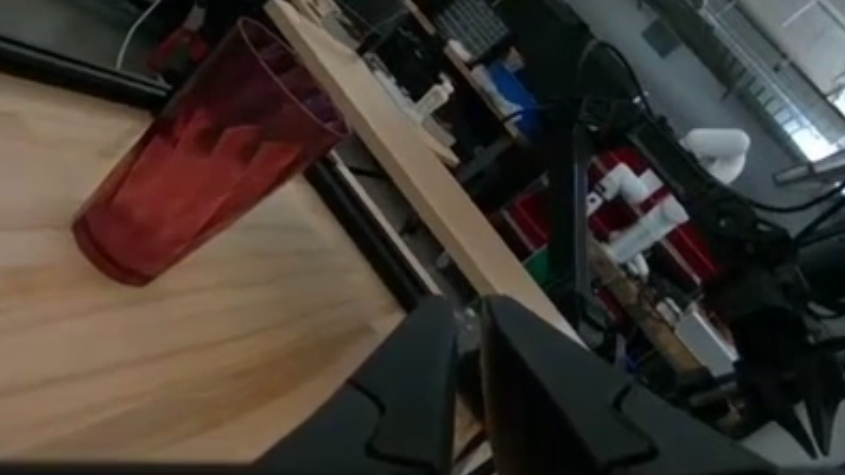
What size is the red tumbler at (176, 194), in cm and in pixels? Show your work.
True size ~ 17.1 cm
Edges: (101, 270), (302, 68)
Size in the image = sqrt((302 - 101)**2 + (270 - 68)**2) = 285 px
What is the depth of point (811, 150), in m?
4.145
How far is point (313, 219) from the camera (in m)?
0.766
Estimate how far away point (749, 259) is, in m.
0.660
